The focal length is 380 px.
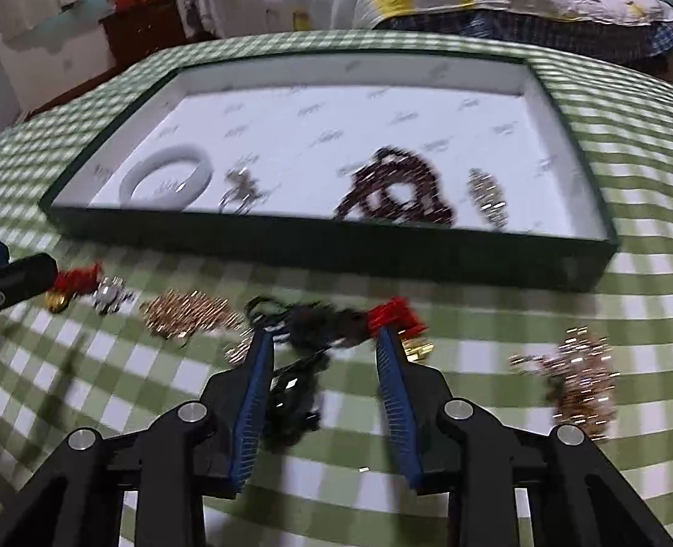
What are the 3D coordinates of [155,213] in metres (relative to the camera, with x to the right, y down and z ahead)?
(-0.087, -0.028, 0.167)

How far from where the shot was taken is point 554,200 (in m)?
0.19

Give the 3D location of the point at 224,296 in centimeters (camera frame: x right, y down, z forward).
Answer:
(-5.3, 1.1, 17.6)

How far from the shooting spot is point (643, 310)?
14.2 cm

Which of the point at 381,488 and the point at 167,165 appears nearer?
the point at 381,488

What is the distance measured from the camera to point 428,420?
8.1cm

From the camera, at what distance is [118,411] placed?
140mm

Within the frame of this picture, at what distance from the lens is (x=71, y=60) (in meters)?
1.70

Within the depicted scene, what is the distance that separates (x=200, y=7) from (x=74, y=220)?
1.96 m

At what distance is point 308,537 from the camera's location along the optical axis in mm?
107

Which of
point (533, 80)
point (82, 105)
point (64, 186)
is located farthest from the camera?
point (82, 105)

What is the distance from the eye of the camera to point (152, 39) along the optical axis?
164.6 cm

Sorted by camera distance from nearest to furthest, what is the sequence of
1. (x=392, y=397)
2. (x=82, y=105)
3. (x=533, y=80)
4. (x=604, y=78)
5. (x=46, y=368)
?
(x=392, y=397) < (x=46, y=368) < (x=533, y=80) < (x=604, y=78) < (x=82, y=105)

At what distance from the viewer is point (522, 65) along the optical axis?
0.25 meters

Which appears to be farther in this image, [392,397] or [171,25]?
[171,25]

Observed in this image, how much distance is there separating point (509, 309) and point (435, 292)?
0.114ft

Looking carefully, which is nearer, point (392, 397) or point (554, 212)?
point (392, 397)

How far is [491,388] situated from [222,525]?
113 millimetres

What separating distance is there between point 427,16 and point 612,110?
0.38m

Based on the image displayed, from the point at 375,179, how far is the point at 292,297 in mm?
84

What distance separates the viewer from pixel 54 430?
13.3 cm

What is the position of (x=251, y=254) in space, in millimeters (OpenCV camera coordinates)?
(-41, -9, 180)

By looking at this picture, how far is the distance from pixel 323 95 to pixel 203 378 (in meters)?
0.24
